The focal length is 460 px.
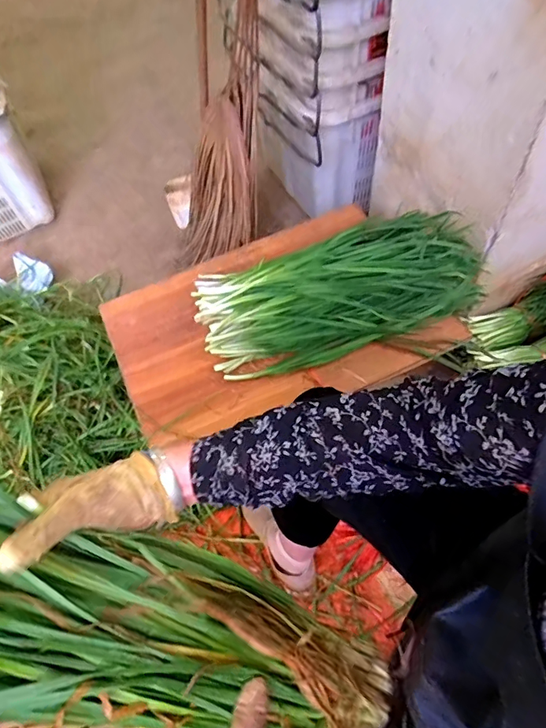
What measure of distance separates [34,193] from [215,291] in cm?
87.5

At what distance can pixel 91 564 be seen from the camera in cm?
34.9

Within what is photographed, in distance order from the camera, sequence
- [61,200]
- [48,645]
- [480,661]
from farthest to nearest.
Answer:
[61,200] → [480,661] → [48,645]

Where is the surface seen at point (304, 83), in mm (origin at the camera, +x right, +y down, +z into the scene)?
(61, -547, 939)

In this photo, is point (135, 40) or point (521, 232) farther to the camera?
point (135, 40)

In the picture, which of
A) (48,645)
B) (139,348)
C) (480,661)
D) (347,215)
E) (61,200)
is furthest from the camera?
(61,200)

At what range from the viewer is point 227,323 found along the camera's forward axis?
734 millimetres

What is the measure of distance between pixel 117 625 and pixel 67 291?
1.017m

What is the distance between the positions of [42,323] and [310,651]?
0.916m

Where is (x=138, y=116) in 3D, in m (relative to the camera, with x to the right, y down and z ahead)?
(-0.444, -0.809, 1.561)

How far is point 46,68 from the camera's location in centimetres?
177.7

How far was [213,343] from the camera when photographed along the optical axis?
74.8cm

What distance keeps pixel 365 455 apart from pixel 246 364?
1.391ft

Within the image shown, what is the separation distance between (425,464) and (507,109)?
2.070 ft

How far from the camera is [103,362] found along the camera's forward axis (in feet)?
3.320

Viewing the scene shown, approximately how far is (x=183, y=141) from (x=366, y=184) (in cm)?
69.5

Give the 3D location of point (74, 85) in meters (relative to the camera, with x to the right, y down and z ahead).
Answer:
(-0.717, -0.999, 1.717)

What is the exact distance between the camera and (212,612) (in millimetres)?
341

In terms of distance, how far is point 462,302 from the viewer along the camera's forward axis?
2.526 ft

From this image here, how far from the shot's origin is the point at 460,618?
39.0cm

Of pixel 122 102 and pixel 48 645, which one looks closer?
pixel 48 645

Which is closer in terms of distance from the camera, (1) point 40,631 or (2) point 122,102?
(1) point 40,631

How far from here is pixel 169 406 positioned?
725 millimetres
